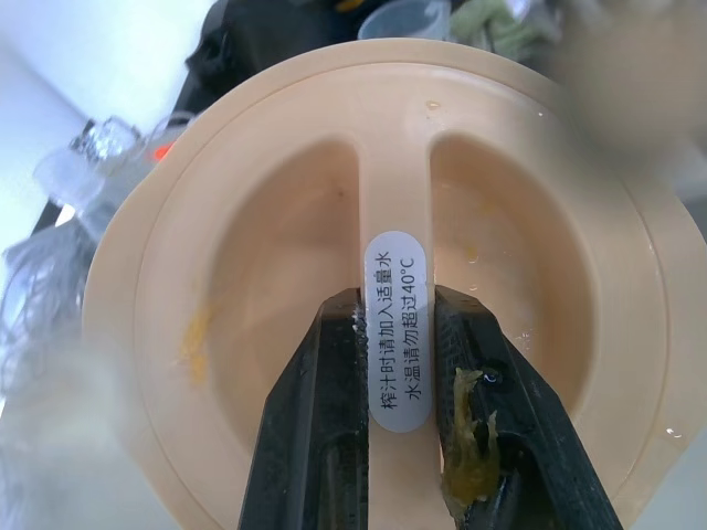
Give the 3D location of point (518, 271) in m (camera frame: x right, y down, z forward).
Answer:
(0.043, 0.001, 0.113)

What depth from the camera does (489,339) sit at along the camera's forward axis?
0.075 meters

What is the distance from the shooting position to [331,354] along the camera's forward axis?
0.072m

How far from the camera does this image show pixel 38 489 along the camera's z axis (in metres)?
0.398

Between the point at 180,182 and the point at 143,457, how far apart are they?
0.063 meters

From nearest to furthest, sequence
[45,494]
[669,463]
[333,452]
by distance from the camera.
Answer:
[333,452] < [669,463] < [45,494]

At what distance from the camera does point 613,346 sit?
98 mm

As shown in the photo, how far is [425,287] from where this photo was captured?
3.55 inches

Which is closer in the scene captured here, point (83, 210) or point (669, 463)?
point (669, 463)

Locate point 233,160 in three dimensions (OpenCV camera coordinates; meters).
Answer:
(-0.029, -0.026, 0.107)

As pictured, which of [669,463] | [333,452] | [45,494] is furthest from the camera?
[45,494]

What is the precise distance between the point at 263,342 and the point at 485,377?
0.199 feet

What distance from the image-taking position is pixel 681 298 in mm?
97

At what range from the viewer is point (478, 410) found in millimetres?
66

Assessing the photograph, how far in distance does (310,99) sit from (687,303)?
0.100 meters

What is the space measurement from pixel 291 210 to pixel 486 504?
8.0cm

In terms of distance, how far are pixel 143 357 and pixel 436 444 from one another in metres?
0.066

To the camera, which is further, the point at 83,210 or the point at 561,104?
the point at 83,210

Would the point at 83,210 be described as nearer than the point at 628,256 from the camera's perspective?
No

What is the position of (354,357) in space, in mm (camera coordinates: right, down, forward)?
(0, 15, 72)

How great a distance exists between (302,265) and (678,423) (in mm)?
94

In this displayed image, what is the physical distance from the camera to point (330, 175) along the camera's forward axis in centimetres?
11.3

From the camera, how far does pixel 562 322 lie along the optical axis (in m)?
0.105
